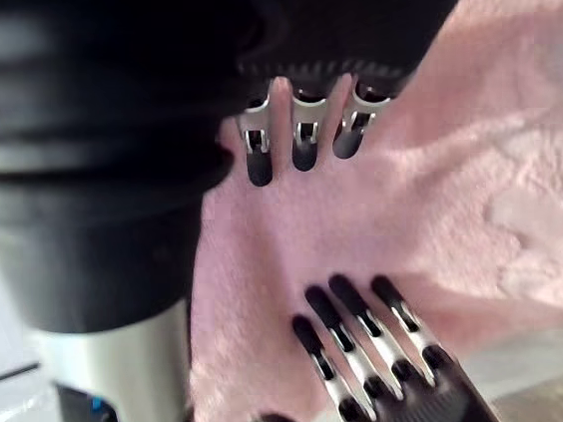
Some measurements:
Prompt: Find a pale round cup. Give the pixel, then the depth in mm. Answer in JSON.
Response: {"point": null, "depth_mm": null}

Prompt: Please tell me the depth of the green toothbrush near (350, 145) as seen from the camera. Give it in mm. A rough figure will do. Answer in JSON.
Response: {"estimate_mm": null}

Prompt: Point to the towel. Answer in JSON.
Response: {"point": [479, 161]}

